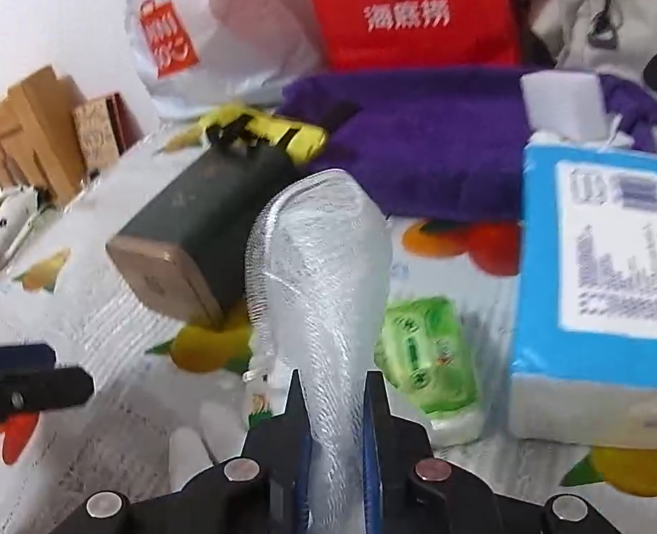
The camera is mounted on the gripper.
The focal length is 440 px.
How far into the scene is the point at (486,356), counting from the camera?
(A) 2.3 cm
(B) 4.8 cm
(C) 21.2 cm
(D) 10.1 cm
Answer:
C
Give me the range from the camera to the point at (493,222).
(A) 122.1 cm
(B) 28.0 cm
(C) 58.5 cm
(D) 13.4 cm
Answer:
B
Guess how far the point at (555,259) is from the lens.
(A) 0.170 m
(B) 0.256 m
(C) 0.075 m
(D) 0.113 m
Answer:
A
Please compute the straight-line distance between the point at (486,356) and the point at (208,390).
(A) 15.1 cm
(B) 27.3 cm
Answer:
A
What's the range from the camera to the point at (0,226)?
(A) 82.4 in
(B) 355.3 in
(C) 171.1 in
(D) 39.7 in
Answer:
D
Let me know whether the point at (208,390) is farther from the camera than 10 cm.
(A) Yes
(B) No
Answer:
A
